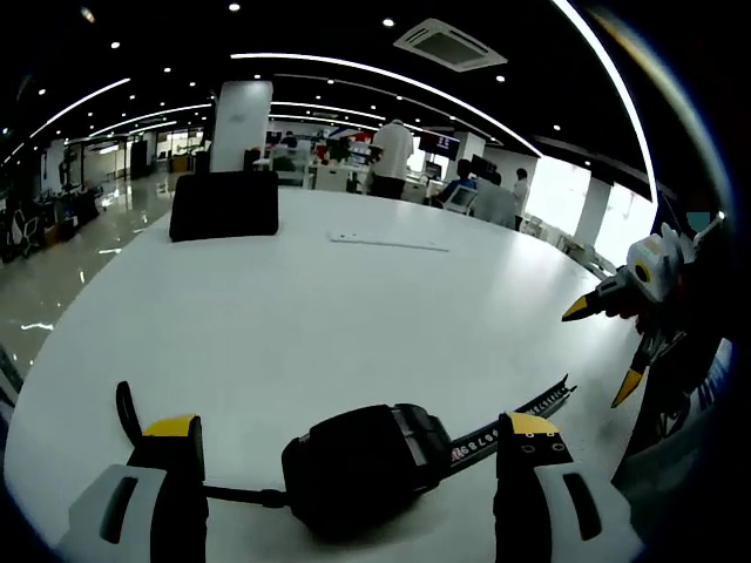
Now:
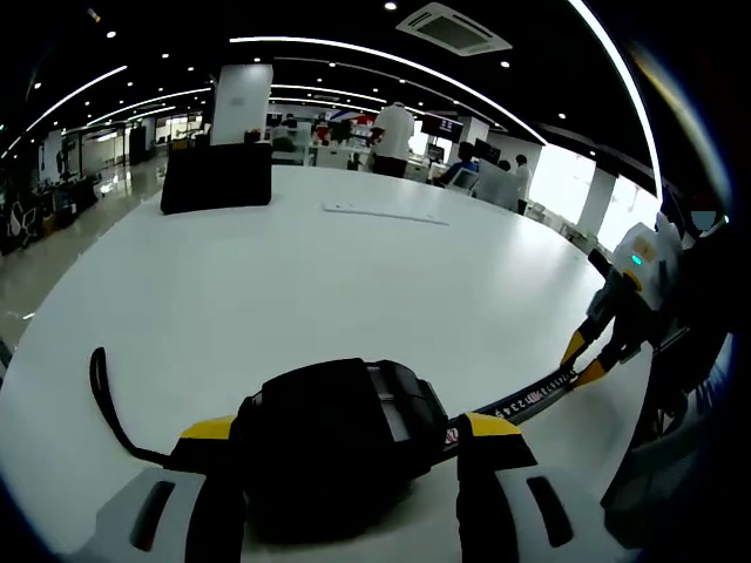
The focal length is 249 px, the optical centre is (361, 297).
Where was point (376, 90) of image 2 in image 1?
[373, 107]
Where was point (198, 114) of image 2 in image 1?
[199, 130]
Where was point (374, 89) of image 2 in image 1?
[372, 106]
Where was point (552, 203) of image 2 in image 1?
[548, 217]
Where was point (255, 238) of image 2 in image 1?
[266, 270]
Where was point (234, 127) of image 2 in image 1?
[234, 144]
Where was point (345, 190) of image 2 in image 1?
[349, 217]
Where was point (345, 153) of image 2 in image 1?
[344, 172]
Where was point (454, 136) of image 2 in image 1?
[451, 153]
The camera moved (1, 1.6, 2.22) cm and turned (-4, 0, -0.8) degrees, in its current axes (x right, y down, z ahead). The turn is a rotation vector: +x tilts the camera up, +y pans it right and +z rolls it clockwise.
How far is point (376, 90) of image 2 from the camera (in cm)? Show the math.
Same point in image 1: (373, 107)
Lens distortion: too large to triangulate
Depth by eye: about 492.4 cm
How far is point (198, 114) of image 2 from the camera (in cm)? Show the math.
Same point in image 1: (199, 130)
Lens distortion: too large to triangulate
Depth by eye: about 358.3 cm
